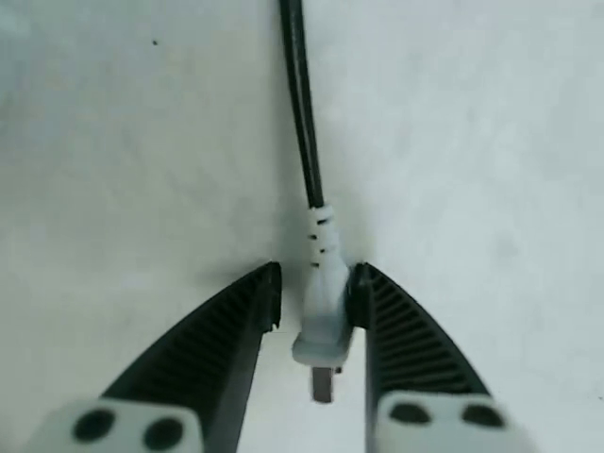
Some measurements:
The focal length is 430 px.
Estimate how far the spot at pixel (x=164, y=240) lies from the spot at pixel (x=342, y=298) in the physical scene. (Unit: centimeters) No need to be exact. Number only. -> 5
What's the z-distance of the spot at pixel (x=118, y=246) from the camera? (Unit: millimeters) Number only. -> 125
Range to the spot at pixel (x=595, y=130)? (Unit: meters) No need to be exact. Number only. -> 0.12
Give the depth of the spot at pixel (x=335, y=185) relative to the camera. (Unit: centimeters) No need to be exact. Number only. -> 12
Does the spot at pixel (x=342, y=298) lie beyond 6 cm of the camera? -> yes
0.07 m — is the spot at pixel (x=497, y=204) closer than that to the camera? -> no
